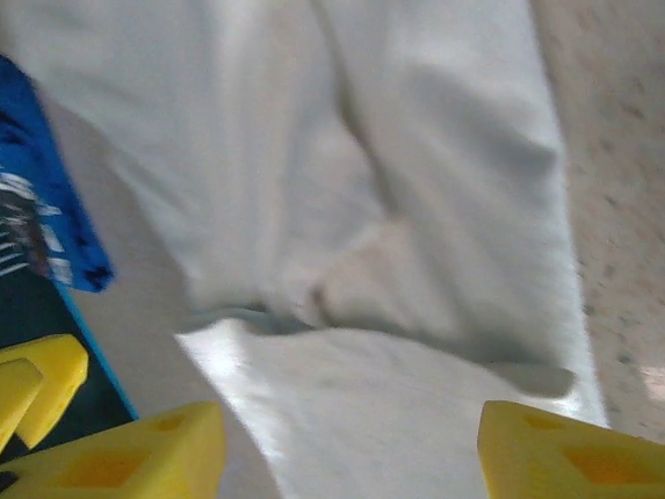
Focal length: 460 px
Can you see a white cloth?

yes

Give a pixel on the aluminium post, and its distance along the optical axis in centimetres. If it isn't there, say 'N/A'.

N/A

